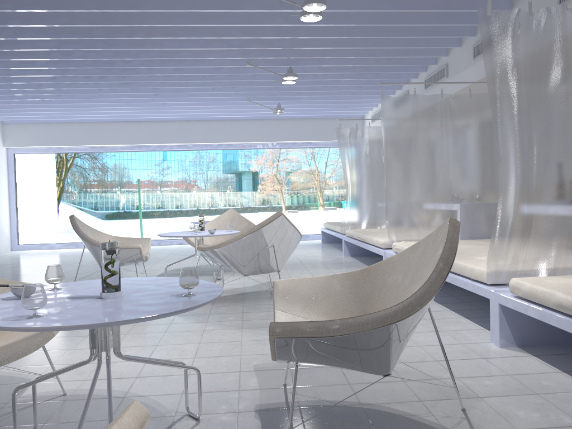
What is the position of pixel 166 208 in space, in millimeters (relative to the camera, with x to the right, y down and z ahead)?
(-2775, -136, 11473)

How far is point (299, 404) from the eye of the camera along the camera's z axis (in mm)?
2046

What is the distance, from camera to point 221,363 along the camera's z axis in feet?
8.46

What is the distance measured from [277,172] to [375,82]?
485cm

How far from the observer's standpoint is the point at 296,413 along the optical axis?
196 centimetres

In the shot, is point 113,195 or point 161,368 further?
point 113,195

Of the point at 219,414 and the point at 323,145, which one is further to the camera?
the point at 323,145

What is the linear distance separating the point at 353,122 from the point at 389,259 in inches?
317

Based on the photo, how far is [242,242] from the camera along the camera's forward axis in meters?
4.01

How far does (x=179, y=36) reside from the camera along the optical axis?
4832mm

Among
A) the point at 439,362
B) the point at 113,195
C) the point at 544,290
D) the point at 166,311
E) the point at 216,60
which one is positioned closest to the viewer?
the point at 166,311

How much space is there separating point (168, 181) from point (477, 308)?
8947 millimetres

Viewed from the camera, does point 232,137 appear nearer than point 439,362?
No

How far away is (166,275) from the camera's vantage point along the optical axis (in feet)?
16.2

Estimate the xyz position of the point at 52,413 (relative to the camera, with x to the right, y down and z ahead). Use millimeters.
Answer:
(-954, 813, 2027)

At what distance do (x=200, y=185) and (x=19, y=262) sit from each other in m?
4.65

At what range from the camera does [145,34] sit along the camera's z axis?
481 centimetres

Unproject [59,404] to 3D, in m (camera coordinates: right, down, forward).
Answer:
(-0.97, 0.81, 2.12)

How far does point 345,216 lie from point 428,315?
378cm

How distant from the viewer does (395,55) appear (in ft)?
18.7

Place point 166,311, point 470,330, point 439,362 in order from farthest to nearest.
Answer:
point 470,330 → point 439,362 → point 166,311

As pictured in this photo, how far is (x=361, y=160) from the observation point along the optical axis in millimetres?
7164

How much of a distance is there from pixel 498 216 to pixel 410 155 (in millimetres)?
2227
